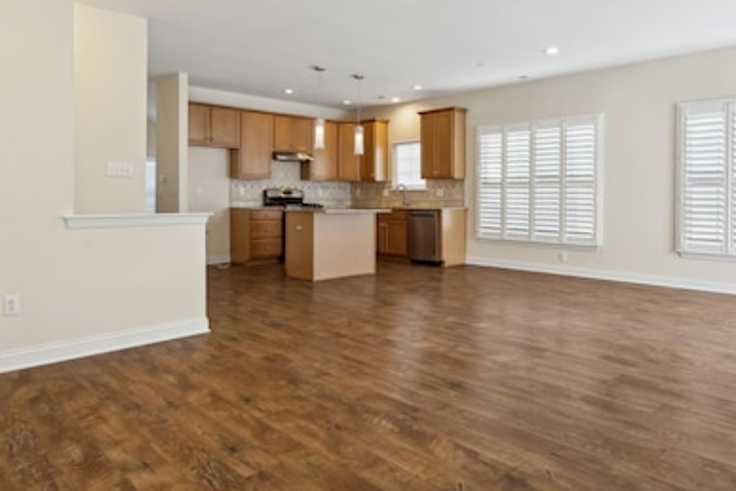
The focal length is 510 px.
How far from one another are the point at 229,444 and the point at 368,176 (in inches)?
301

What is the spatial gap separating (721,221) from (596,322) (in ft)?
8.61

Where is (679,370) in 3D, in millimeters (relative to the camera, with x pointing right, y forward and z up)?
(2028, 3325, -796)

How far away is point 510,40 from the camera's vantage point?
18.1 feet

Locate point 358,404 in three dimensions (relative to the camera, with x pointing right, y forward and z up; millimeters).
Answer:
(-45, 2790, -837)

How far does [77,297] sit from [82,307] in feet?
0.26

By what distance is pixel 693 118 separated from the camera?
5.98 m

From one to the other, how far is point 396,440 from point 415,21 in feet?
13.3

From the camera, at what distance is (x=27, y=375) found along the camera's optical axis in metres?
3.23

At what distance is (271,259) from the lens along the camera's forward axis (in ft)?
28.1

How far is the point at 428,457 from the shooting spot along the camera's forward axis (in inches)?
87.8

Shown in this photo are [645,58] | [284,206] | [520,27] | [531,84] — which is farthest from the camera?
[284,206]

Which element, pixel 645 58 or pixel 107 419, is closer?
pixel 107 419

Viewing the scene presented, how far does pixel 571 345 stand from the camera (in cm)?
387

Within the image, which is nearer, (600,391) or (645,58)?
(600,391)

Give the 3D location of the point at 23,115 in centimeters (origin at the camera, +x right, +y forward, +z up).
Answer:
(-220, 327, 84)

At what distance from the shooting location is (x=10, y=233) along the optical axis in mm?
3261

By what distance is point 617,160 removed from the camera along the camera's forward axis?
6.69 m

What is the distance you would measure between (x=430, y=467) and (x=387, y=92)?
23.4 feet

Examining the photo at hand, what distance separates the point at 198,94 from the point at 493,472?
7.60 m

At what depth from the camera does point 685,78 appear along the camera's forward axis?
6.03 metres

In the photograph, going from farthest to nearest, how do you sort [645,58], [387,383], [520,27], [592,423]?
[645,58] → [520,27] → [387,383] → [592,423]

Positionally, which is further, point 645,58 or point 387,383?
point 645,58
